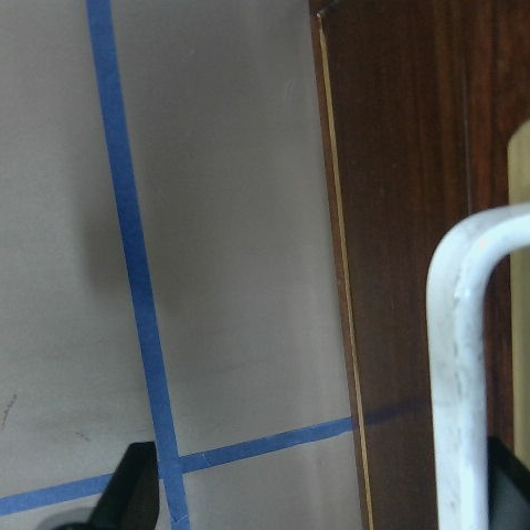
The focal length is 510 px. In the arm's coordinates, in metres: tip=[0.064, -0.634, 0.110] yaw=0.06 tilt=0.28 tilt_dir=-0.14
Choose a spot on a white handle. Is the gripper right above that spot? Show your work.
White handle: pixel (484, 237)
Where the gripper would land: (235, 341)
Gap right in the image ≈ 0.025 m
Gap up in the image ≈ 0.071 m
Image right, in the arm's axes = (cos(yaw), sin(yaw)) = (cos(0.06), sin(0.06)) = (0.998, 0.060)
Image up, in the arm's axes = (-sin(yaw), cos(yaw)) = (-0.060, 0.998)
Move = gap right · image right + gap up · image up = 0.025 · (0.998, 0.060) + 0.071 · (-0.060, 0.998) = (0.021, 0.072) m
Target = tip + move = (0.064, -0.634) + (0.021, 0.072) = (0.085, -0.562) m
Distance to move = √(0.021² + 0.072²) = 0.075 m
Lined up (within 0.02 m)? 0.075 ≥ 0.02, so no
